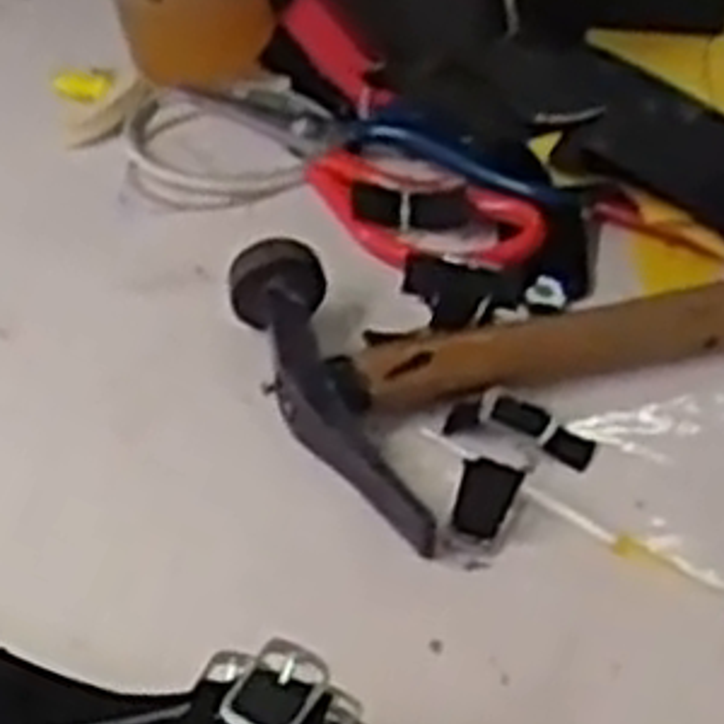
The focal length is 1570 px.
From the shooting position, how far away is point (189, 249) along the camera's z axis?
609mm

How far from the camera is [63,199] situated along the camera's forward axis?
25.06 inches

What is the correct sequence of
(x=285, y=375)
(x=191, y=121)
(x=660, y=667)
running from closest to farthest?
(x=660, y=667), (x=285, y=375), (x=191, y=121)

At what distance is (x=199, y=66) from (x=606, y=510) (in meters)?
0.300

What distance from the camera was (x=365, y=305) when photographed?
0.580 metres

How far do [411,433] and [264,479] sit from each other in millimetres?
54

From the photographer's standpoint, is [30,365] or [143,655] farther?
[30,365]

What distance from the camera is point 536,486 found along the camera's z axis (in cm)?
50.7

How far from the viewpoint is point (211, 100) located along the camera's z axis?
0.669 metres

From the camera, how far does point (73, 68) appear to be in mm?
697

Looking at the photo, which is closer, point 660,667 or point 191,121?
point 660,667

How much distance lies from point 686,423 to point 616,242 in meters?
0.130

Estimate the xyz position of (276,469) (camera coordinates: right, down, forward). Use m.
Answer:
(-0.028, 0.035, 0.514)

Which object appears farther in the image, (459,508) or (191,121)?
(191,121)

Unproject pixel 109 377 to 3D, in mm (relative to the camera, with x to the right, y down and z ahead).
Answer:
(-88, 6, 549)

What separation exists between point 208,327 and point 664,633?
0.201 meters

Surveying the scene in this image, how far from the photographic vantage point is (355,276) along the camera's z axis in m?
0.592

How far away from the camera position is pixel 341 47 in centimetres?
68.6

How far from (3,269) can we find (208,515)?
0.152 metres

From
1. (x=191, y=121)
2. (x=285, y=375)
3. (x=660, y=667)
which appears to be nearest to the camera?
(x=660, y=667)

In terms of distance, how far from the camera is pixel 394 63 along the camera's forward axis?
2.149ft

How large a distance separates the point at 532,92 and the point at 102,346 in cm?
20.9

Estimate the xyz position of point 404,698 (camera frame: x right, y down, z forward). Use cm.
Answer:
(1.2, 9.6, 44.8)
